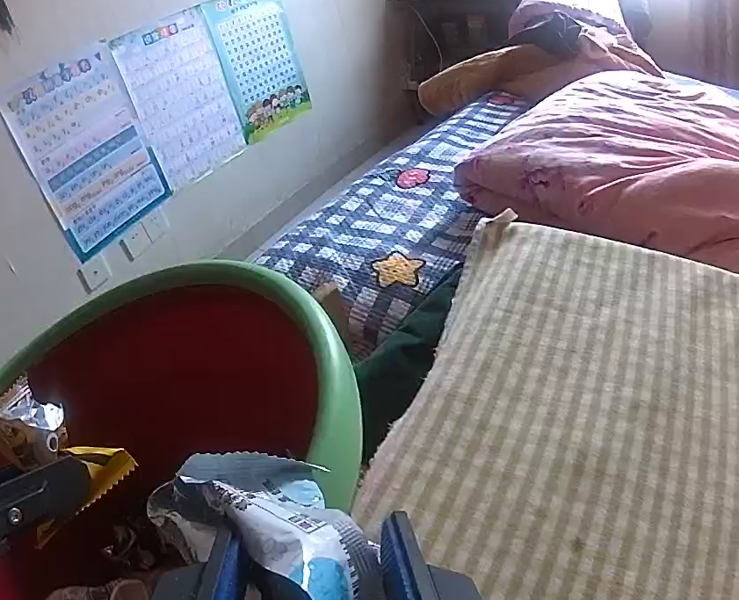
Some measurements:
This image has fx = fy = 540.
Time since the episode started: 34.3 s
### quick check: the spot at pixel (307, 131) or the spot at (706, 508) closer to cam?
The spot at (706, 508).

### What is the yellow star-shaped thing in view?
a star design on the bedding

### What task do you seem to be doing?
putting trash in a bin

### Along the viewing direction, how far away is the spot at pixel (521, 321), in millimetres? No need to be exact.
302 millimetres.

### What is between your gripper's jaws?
a crumpled plastic wrapper

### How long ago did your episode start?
34.3 s

### ok so the spot at pixel (350, 371) and the spot at pixel (118, 242), which one is further away from the camera in this shot
The spot at pixel (118, 242).

### Say the depth of the bin at (342, 367). Answer in millimetres. No need to be exact.
226 millimetres.

